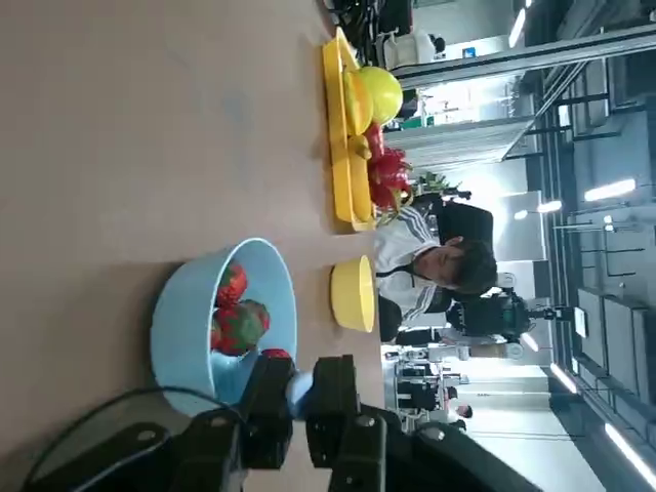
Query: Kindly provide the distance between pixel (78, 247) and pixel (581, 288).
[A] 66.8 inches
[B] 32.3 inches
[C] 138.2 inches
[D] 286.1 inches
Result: D
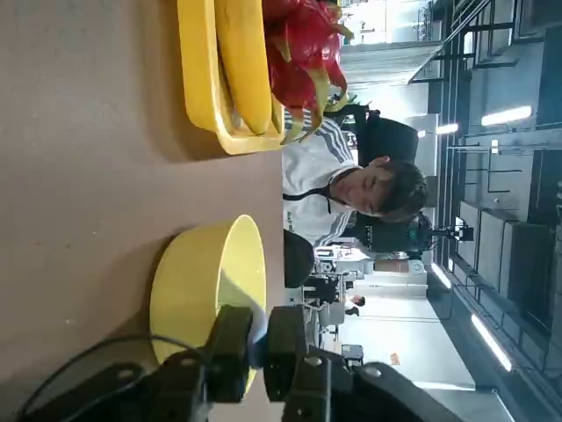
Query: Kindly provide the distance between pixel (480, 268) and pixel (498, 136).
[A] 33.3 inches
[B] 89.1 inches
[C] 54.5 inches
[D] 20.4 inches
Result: B
